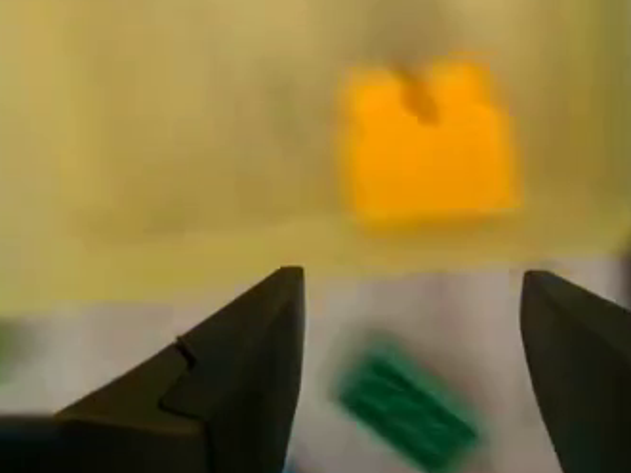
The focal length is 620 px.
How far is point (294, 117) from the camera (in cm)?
27.2
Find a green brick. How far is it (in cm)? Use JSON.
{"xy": [403, 403], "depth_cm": 26.5}
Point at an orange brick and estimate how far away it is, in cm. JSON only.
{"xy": [427, 140], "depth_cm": 23.9}
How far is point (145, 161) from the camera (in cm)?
27.9
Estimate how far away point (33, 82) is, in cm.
27.6
